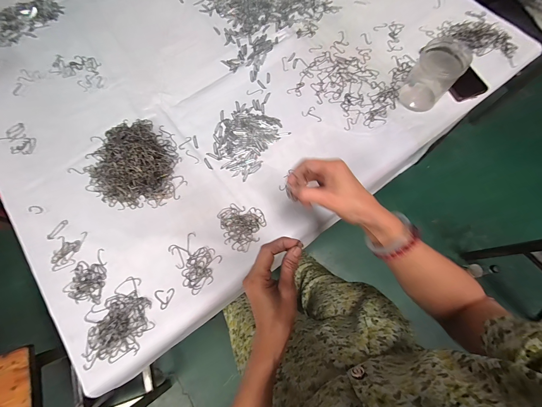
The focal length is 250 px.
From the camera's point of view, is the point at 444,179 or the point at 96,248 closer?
the point at 96,248

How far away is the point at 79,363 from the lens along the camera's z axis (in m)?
0.423

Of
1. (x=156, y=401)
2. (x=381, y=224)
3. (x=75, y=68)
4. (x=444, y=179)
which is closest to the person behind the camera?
(x=381, y=224)

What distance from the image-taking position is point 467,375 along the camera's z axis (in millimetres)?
258

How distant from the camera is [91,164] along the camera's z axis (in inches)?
21.27

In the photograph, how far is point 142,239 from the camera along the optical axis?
0.493 metres

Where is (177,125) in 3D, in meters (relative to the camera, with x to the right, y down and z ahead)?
(-0.212, -0.179, 0.573)

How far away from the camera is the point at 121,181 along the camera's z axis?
1.645ft

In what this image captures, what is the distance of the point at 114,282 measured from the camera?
1.538ft

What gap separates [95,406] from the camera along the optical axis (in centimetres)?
98.1

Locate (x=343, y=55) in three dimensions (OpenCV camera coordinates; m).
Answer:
(0.177, -0.363, 0.617)

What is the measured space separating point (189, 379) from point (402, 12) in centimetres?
148.5

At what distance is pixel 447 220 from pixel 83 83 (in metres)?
1.598

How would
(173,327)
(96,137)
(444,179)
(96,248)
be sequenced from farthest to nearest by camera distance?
(444,179)
(96,137)
(96,248)
(173,327)

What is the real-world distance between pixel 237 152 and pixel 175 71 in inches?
10.85

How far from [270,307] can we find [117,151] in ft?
1.388

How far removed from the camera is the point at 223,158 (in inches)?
21.38

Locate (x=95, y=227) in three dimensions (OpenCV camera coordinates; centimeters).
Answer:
(-35.2, 4.9, 50.5)

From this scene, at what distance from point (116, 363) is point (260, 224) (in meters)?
0.339

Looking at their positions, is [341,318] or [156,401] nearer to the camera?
[341,318]

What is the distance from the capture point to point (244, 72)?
0.609 metres

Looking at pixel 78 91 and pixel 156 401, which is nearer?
pixel 78 91

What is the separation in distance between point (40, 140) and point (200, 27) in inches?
18.67
